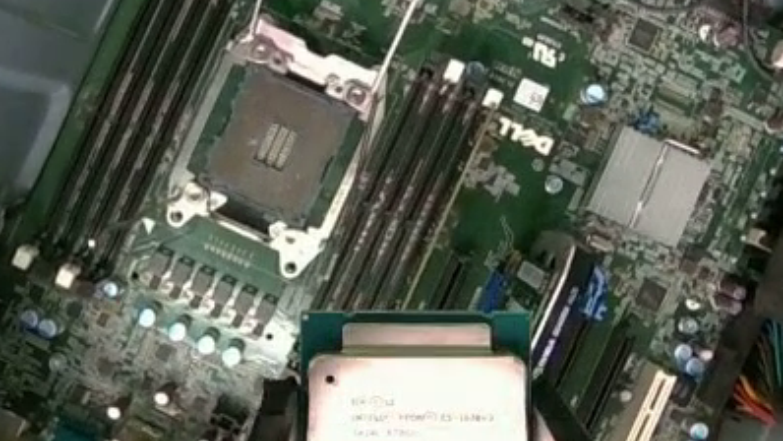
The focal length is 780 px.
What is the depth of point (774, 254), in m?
0.327
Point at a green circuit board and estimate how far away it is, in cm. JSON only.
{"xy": [589, 93], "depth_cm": 34.6}
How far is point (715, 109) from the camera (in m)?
0.353
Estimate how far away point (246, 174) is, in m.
0.347
